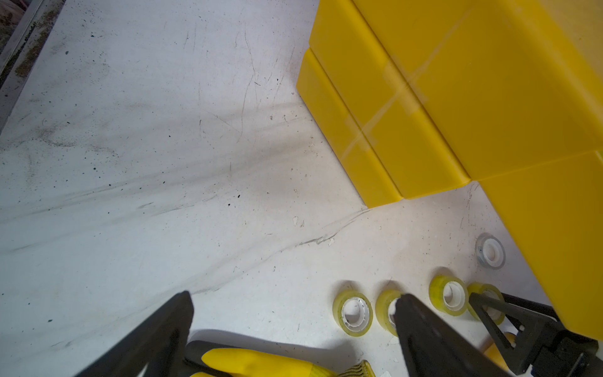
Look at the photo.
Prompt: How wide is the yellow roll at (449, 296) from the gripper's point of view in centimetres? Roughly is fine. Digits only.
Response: 5

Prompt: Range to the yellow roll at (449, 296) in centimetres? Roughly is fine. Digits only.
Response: 30

